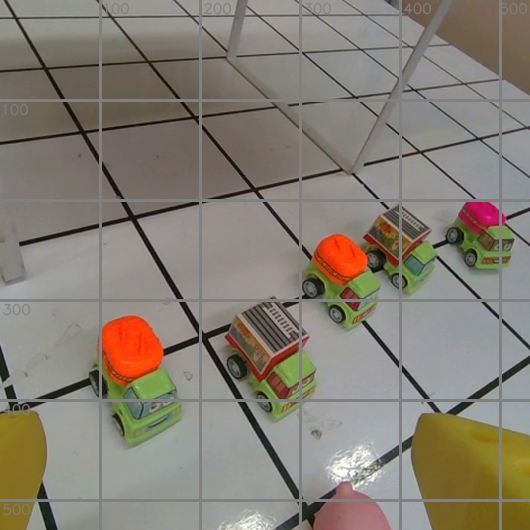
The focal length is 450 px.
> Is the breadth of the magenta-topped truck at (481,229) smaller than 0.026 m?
No.
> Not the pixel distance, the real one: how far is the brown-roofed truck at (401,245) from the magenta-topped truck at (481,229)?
It comes to 0.085 m.
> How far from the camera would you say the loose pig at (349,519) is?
Maybe 0.178 m.
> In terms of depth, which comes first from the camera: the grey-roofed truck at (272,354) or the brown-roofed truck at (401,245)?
The closer one is the grey-roofed truck.
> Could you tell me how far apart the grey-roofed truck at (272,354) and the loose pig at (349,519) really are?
0.074 m or so.
